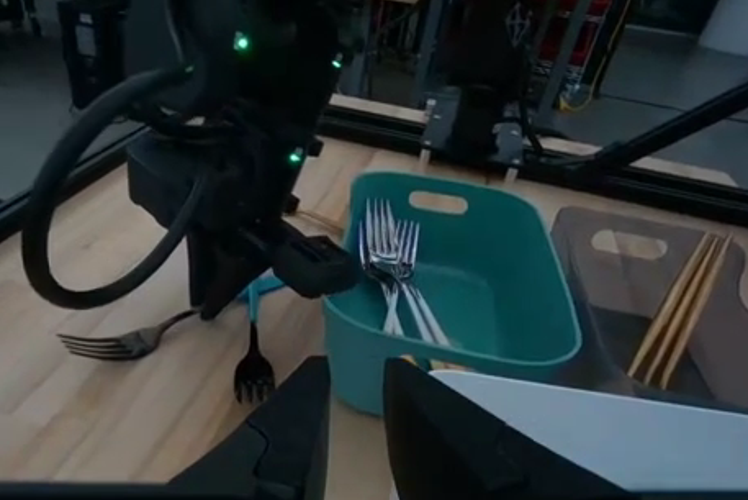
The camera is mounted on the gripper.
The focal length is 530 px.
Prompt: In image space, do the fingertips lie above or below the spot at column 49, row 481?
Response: above

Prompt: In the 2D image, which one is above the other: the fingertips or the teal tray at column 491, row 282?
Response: the teal tray at column 491, row 282

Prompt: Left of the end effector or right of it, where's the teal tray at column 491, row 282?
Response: right

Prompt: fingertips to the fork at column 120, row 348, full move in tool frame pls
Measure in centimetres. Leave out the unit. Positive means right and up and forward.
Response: (-14.1, -9.9, 22.5)

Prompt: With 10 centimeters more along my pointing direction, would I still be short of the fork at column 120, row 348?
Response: yes

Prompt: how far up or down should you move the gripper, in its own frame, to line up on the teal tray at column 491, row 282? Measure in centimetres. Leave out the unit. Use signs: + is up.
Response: -8.8

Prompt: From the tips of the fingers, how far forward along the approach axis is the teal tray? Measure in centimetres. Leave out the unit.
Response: 32.9

